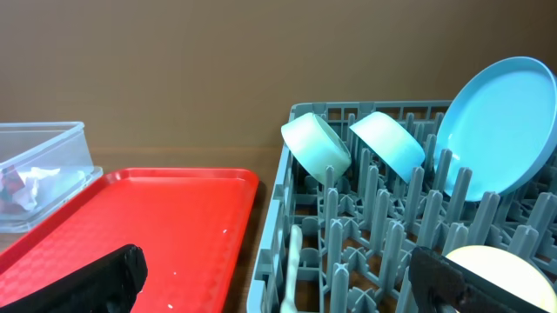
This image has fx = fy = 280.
**Question:** What side-to-side motion aligns the claw with the pale-blue bowl @ (x=388, y=143), in centimetres? Leave out the unit. Count right as positive.
**Answer:** 14.6

**Question:** Do you know how far the fingertips are from the white spoon, in centimetres? Leave out the unit.
**Answer:** 21.9

**Question:** What left-right shift would put the TCP in line with the flat red serving tray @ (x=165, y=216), in centimetres? Leave out the unit. Count right as positive.
**Answer:** -16.7

**Question:** Checking alignment with the yellow cup: does the arm go left or right?
**Answer:** right

**Question:** Tell me the gap between the fingertips and the pale-blue plate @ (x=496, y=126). Give it in centimetres. Leave out the unit.
**Answer:** 40.2

**Question:** The gripper needs to line up with the mint-green bowl @ (x=315, y=145); what side-to-side move does that take, in centimetres? Leave out the unit. Count right as positive.
**Answer:** 5.0

**Question:** How far ahead of the fingertips is the yellow cup, measured along the gripper's pointing direction, in centimetres? Leave out the unit.
**Answer:** 4.8

